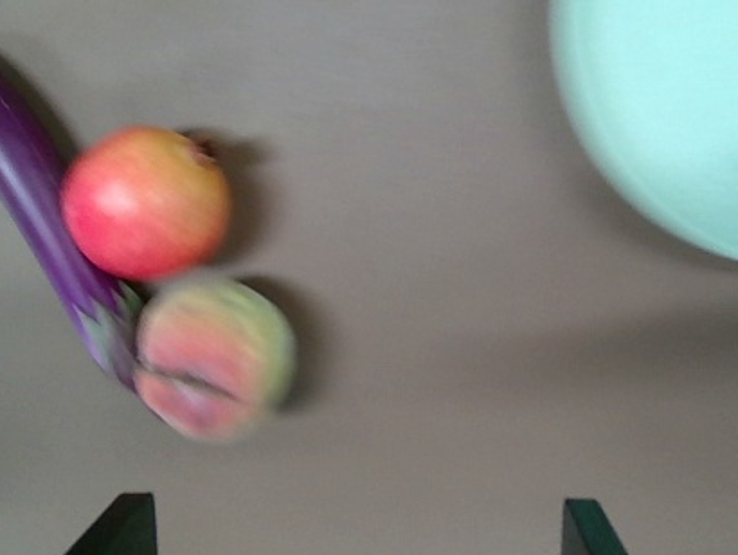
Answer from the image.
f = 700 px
Would the centre of the photo get closer to the red fruit seen at (144, 193) if the red fruit seen at (144, 193) were nudged slightly rightward?
yes
Which image half, right or left, should the arm drop a lid in so it is on the other side from the red fruit seen at (144, 193)?
right
